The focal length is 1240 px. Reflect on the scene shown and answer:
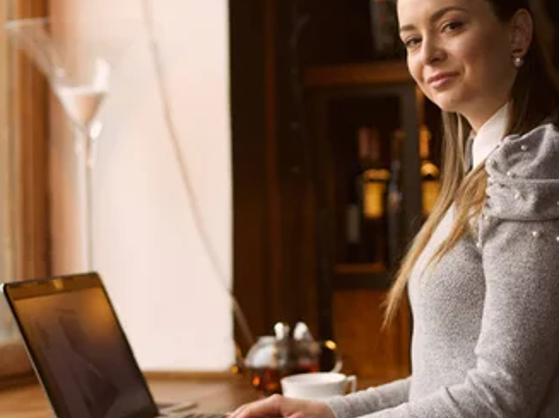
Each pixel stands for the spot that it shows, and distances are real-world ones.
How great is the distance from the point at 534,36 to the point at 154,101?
1.25m

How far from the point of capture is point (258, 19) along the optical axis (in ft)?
9.60

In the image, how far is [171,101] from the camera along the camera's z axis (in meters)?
2.76

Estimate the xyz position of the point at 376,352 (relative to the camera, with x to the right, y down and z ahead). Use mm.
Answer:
(239, 353, 3062)

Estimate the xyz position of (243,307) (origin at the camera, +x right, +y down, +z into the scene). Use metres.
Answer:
(-0.08, 0.22, 2.77)

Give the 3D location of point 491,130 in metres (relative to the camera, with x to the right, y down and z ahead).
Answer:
(0.28, -0.11, 1.66)

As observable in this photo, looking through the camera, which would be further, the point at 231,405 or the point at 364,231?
the point at 364,231

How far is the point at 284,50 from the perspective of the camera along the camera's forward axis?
120 inches

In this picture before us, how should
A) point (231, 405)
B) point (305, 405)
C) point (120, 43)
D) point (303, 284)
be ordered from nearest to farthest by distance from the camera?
1. point (305, 405)
2. point (231, 405)
3. point (120, 43)
4. point (303, 284)

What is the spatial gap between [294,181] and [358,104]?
332 millimetres

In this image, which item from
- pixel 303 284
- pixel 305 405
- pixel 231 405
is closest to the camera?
pixel 305 405

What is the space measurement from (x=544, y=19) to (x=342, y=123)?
113cm

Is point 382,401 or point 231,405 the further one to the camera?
point 231,405

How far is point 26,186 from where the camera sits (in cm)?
282

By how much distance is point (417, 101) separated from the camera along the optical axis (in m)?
2.99

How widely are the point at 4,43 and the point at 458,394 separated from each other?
1626mm

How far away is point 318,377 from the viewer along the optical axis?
2010 millimetres

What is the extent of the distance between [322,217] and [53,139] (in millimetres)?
706

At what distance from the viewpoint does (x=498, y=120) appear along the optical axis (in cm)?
166

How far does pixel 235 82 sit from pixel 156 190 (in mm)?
298

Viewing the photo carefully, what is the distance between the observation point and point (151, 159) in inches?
109

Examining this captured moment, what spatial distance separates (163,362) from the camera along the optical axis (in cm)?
277

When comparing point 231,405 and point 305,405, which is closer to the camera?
point 305,405
